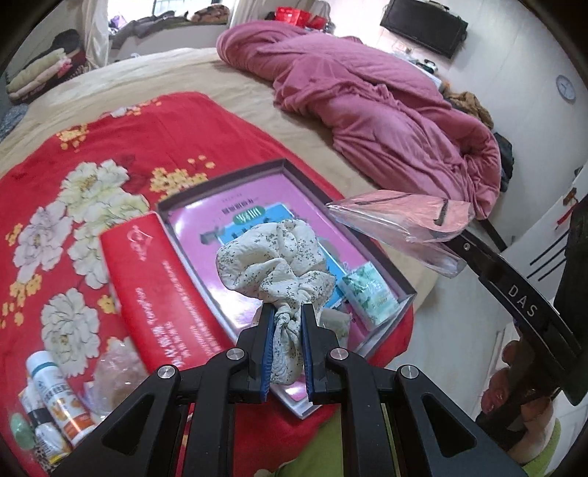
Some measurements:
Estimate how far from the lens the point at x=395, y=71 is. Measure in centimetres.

52.7

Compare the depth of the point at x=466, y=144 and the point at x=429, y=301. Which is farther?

point at x=429, y=301

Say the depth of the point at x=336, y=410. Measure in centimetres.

21.0

